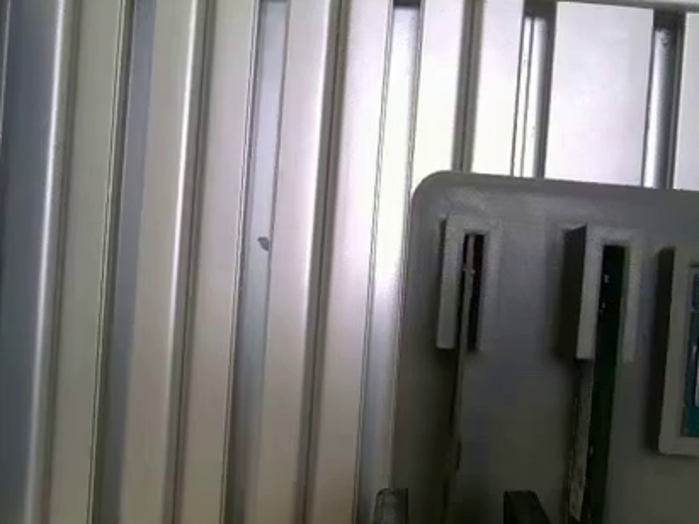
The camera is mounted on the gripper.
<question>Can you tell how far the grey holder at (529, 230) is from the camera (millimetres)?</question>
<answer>193 mm</answer>
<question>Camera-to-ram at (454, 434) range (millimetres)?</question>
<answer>188 mm</answer>
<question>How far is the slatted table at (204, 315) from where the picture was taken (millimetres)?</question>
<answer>208 mm</answer>
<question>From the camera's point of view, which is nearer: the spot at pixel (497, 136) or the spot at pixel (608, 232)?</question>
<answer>the spot at pixel (608, 232)</answer>
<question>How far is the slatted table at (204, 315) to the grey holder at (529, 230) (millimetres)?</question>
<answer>101 mm</answer>
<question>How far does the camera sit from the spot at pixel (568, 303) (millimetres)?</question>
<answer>183 mm</answer>
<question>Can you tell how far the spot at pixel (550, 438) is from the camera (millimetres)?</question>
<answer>188 mm</answer>
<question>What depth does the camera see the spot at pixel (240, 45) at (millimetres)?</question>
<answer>212 mm</answer>
